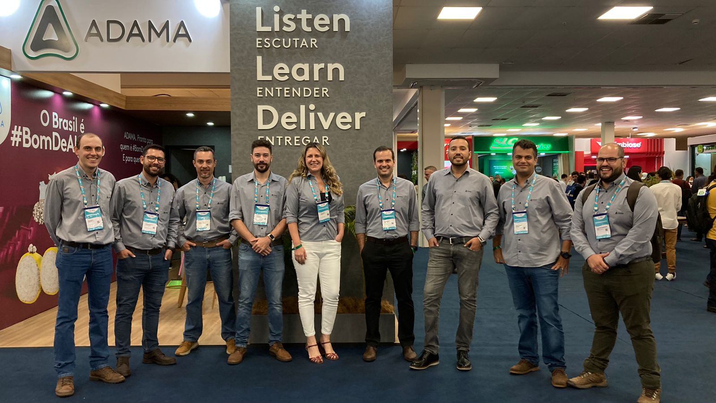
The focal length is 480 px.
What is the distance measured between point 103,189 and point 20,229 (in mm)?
2458

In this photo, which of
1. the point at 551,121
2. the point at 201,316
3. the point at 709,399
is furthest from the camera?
the point at 551,121

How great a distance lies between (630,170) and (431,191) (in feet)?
12.5

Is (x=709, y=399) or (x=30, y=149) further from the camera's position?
(x=30, y=149)

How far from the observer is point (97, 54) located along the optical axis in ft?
14.6

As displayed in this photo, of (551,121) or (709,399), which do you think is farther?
(551,121)

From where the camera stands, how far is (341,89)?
411cm

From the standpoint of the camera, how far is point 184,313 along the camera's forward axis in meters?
5.18

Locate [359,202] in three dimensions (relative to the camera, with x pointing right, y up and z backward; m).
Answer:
(0.01, -0.01, -3.71)

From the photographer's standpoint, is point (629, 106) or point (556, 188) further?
point (629, 106)

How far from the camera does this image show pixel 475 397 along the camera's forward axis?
302 centimetres

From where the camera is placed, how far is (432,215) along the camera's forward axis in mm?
3617

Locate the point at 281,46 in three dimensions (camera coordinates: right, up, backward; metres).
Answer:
(-0.66, 1.33, -4.09)

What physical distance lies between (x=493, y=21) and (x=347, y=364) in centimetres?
504

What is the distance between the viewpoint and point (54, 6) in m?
4.42

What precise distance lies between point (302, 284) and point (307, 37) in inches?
82.7

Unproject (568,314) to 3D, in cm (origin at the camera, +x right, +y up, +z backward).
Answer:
(219, -118, -497)

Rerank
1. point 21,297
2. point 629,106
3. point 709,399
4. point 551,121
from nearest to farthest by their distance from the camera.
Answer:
1. point 709,399
2. point 21,297
3. point 629,106
4. point 551,121

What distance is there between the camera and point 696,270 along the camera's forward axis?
7316 mm

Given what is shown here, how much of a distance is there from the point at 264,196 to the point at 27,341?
2621 mm

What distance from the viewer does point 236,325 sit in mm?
3924

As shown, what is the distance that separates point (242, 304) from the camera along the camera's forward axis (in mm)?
3752

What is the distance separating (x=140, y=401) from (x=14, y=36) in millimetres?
3617
